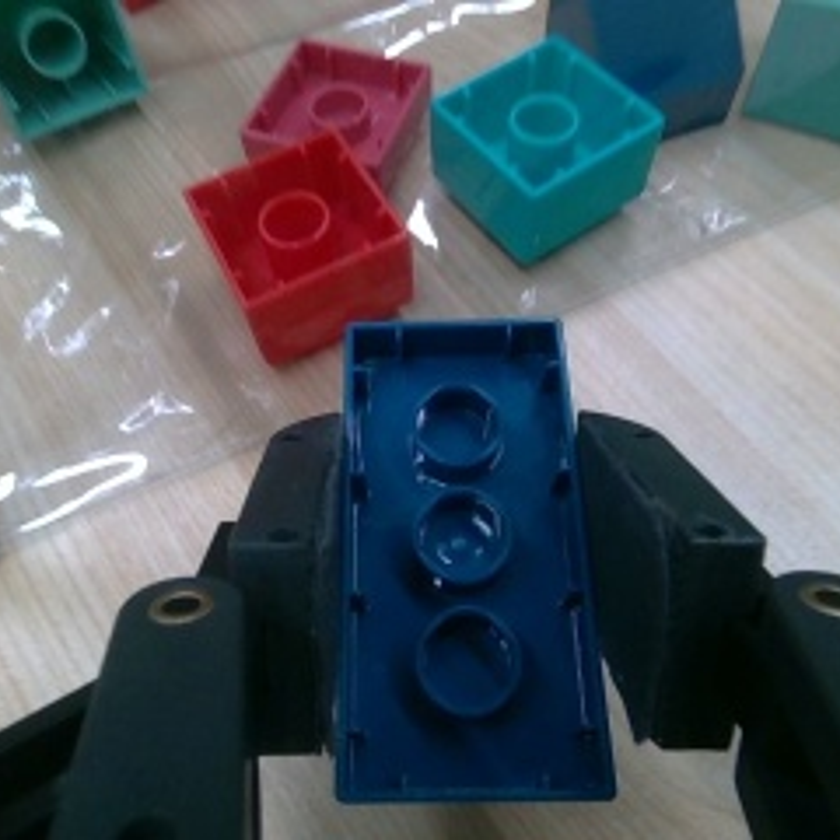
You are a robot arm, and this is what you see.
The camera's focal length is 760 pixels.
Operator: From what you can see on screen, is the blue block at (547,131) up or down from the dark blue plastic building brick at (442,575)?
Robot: Up
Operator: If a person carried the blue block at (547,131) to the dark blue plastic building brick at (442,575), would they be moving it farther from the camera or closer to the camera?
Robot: Closer
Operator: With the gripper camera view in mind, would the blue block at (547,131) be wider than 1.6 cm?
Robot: Yes
